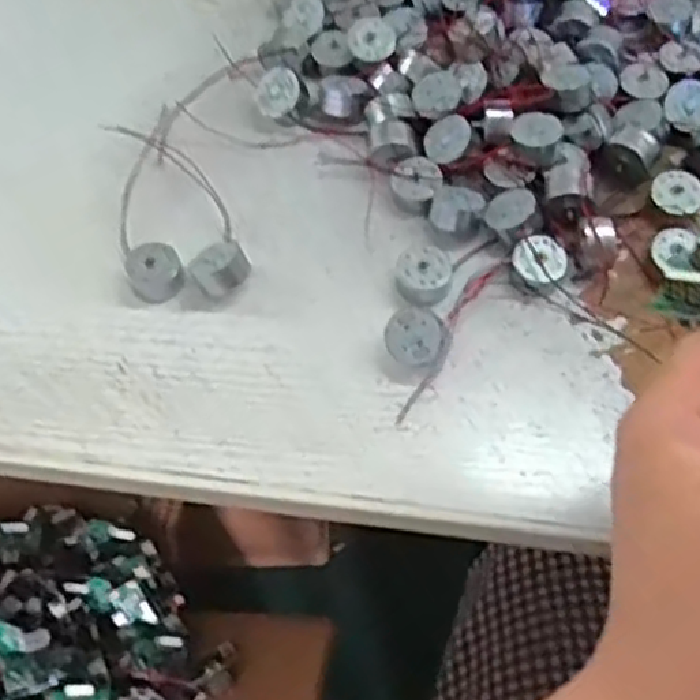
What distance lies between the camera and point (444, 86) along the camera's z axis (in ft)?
1.360

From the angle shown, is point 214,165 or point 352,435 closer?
point 352,435

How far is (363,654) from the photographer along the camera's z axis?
0.976 m

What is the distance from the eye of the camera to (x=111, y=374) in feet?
1.256

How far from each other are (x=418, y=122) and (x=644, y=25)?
13.6 centimetres

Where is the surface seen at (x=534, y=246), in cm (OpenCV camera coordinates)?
(8.0, -4.5, 37.9)

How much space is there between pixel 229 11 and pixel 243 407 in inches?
9.24

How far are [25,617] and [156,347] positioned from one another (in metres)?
0.196

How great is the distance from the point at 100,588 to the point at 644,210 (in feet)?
1.174

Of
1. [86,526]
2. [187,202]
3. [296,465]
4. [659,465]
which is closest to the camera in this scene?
[659,465]

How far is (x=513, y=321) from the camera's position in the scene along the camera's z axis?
0.379 m

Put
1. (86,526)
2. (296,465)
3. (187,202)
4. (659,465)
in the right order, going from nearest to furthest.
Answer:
(659,465) → (296,465) → (187,202) → (86,526)

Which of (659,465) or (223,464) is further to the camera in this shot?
(223,464)

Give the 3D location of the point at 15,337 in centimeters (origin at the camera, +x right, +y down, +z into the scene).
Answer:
(-14.4, -0.5, 39.5)

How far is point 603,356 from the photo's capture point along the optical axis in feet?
1.202

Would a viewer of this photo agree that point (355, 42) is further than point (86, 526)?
No

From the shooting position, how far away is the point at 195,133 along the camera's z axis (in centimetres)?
43.0

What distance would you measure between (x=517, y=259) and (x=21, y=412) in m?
0.218

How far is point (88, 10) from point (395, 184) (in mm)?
215

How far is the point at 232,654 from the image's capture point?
0.504 meters

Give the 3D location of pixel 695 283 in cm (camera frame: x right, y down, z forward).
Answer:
(9.8, -1.9, 24.5)

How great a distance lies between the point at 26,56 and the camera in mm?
477

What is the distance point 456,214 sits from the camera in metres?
0.394
